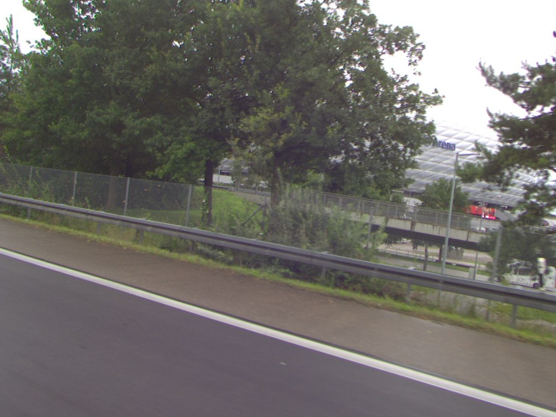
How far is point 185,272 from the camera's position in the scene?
10093 mm

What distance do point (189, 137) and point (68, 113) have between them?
797 centimetres

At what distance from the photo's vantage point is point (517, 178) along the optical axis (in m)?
14.6

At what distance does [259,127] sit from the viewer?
13781 mm

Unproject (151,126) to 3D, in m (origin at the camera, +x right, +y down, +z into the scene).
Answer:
(-4.59, -2.87, 17.37)

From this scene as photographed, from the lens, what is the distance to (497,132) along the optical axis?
1338cm

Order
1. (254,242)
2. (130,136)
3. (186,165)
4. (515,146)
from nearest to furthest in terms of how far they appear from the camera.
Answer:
1. (254,242)
2. (515,146)
3. (186,165)
4. (130,136)

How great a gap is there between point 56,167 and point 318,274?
902 inches

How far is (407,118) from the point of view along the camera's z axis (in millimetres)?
13306

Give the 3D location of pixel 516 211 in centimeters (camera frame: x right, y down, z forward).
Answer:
(601, 7, 1174)

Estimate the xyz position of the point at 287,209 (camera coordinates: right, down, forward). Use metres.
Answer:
(0.24, 0.03, 12.08)

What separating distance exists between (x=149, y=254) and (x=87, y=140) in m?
9.36

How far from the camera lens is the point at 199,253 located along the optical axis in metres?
12.9

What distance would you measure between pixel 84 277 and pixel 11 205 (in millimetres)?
12088

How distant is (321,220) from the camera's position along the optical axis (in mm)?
11615

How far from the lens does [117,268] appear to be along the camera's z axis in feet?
31.2

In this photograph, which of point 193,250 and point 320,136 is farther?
point 320,136

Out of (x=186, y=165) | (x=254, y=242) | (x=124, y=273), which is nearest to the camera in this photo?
(x=124, y=273)

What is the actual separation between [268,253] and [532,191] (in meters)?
7.29

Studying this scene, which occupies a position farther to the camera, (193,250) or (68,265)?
(193,250)

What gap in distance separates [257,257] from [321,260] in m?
2.11

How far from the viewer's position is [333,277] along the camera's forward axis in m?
10.7

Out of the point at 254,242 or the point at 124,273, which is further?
the point at 254,242
